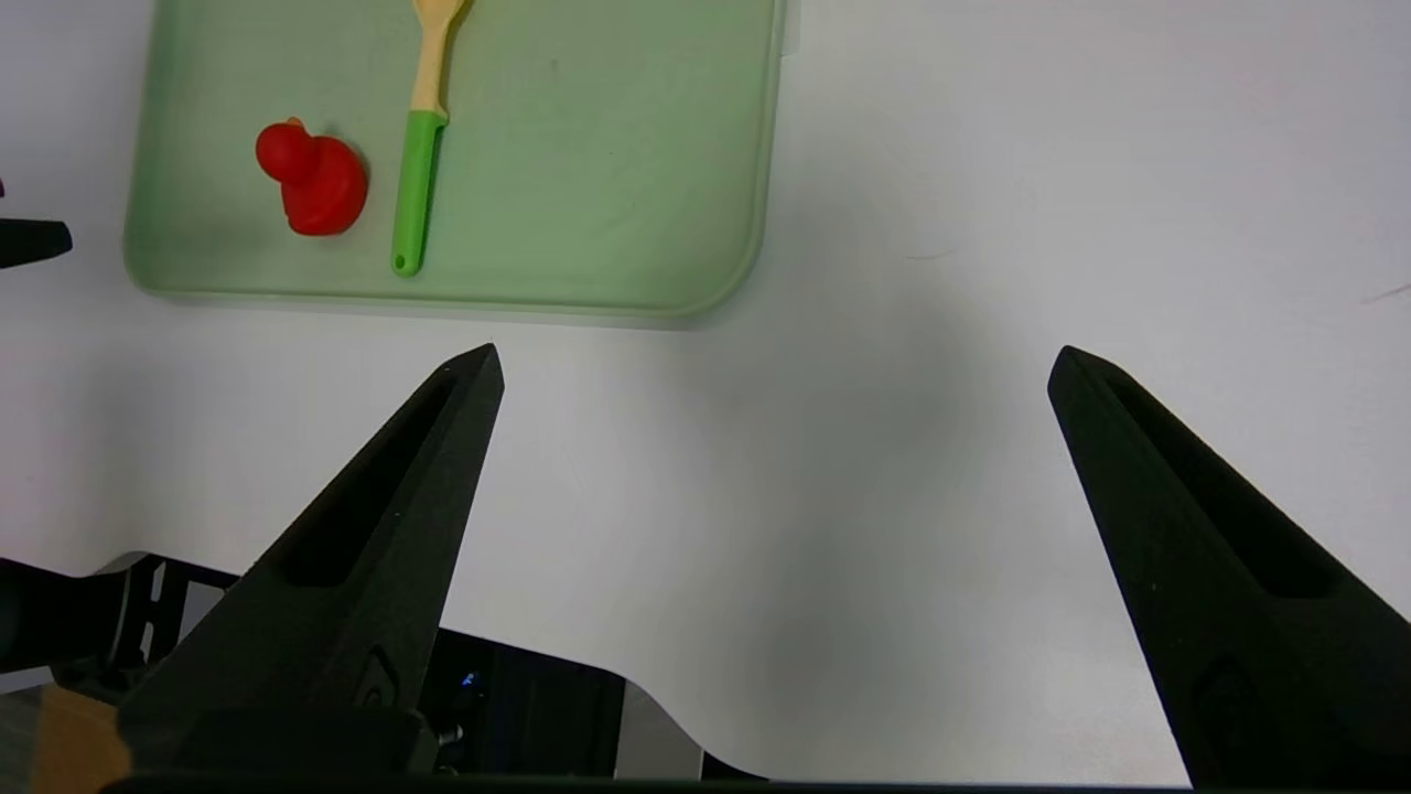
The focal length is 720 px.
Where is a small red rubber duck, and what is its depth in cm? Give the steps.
Position in the image: (311, 163)
Edges: (281, 190), (355, 154)
Size in the image = √((355 - 281)² + (190 - 154)²) = 82 px
True size ≈ 3.8 cm
Distance from the camera = focal length · true size / size in the image = 720 · 3.8 / 82 = 33.4 cm
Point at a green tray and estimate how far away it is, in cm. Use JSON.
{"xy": [610, 92], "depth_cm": 31.1}
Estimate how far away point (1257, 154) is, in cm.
22.7
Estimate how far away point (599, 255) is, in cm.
30.4
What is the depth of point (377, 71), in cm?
36.0
